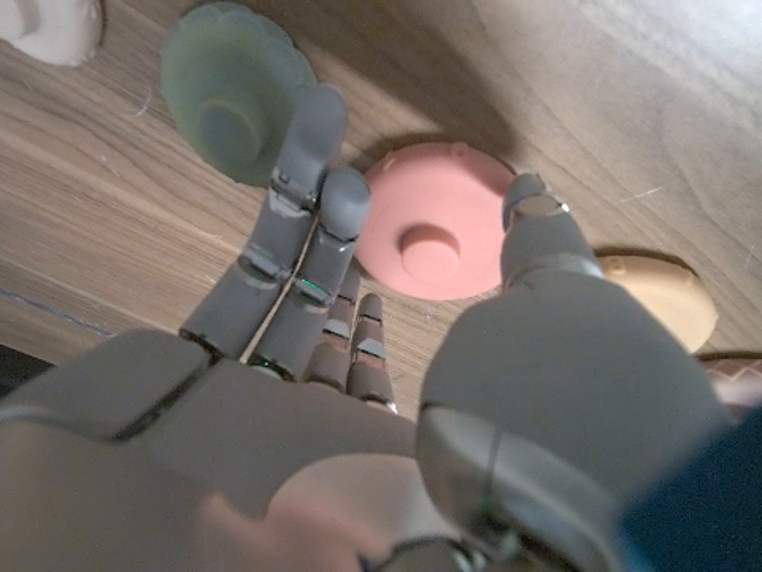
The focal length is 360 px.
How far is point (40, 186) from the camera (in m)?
0.231
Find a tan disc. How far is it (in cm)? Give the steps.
Position in the image: (659, 283)
Opposite edges: (629, 256), (712, 331)
Span in pixels = √((712 − 629)² + (331 − 256)²) = 112 px
Physical span ≈ 5.3 cm
Depth = focal length × physical span ÷ span in pixels = 360 × 5.3 ÷ 112 = 17.0 cm
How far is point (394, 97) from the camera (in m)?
0.136
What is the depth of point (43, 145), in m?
0.202
